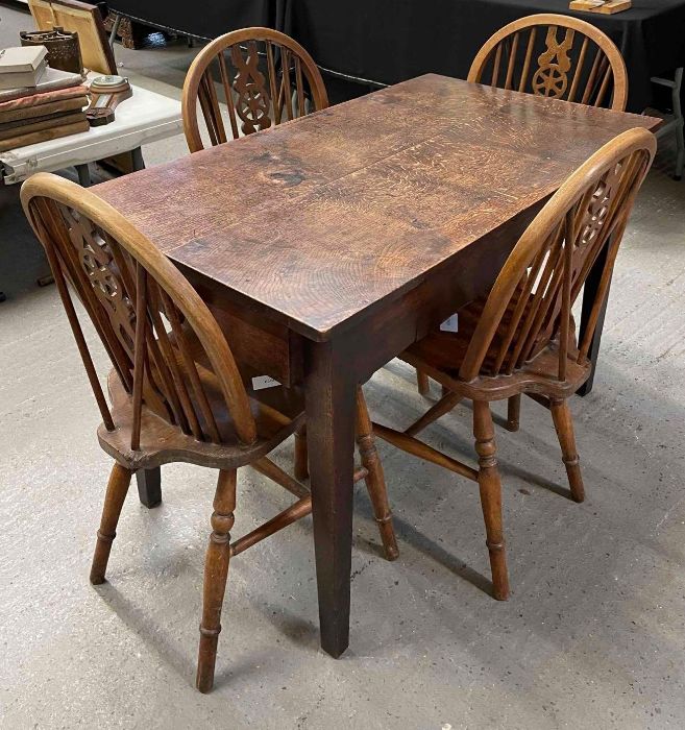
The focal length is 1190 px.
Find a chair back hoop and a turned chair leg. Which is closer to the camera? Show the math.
Chair back hoop: pixel (136, 313), depth: about 192.9 cm
Turned chair leg: pixel (215, 578), depth: about 219.9 cm
Compare the depths: 192.9 < 219.9
Closer: chair back hoop
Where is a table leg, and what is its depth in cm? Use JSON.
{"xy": [331, 486], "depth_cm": 204.7}
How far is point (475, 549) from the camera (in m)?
2.559
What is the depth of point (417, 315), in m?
2.095
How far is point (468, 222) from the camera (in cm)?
214.1
